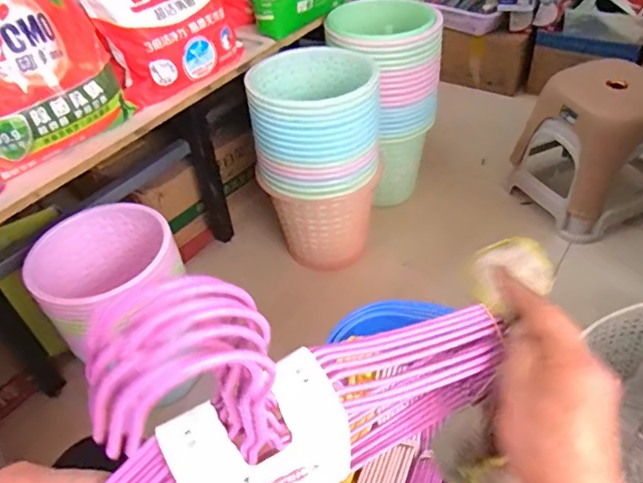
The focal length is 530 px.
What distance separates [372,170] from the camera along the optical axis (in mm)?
1117

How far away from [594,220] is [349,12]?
0.769 m

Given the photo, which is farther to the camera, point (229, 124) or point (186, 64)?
point (229, 124)

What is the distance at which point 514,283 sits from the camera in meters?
0.350

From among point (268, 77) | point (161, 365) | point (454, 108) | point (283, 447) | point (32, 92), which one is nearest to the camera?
point (161, 365)

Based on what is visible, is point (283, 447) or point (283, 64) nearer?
point (283, 447)

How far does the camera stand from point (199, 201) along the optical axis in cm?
133.8

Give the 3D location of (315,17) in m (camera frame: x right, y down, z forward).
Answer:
(-0.012, -0.503, 1.182)

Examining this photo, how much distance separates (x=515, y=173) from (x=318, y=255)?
59.6 centimetres

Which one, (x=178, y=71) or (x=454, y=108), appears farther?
(x=454, y=108)

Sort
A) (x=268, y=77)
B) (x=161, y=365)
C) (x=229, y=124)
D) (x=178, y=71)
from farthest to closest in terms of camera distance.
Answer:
1. (x=229, y=124)
2. (x=268, y=77)
3. (x=178, y=71)
4. (x=161, y=365)

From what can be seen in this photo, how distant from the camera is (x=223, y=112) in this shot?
119.7 centimetres

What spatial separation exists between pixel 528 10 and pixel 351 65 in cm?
90.7

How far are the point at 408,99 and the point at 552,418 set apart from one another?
0.996m

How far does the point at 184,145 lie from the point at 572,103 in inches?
35.27

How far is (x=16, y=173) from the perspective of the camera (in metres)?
0.818

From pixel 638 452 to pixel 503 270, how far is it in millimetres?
370

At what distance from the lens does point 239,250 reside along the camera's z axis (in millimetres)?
1367

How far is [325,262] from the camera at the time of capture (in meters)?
1.256

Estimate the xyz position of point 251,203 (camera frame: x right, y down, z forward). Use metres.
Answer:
(-0.187, -0.104, 1.423)

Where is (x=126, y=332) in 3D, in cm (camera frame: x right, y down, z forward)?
(-6.5, 3.0, 17.8)

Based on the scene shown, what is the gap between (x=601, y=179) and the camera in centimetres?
120.5

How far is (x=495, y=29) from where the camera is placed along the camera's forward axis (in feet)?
5.682
